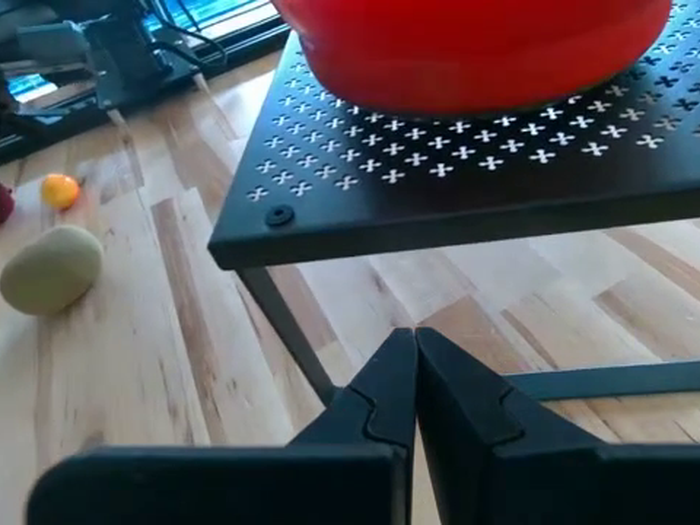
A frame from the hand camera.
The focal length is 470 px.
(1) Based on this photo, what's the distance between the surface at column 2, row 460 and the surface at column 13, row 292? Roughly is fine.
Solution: around 11 cm
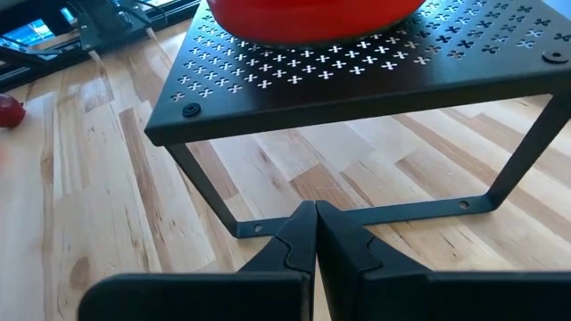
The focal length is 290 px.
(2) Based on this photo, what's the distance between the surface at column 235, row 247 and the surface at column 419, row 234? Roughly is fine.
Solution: around 15 cm
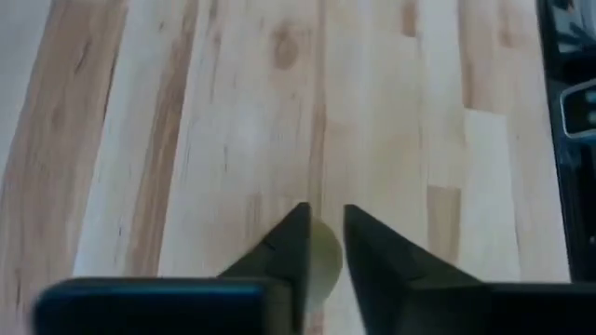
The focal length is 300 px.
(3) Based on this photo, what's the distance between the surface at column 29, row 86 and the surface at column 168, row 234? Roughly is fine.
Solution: around 12 cm
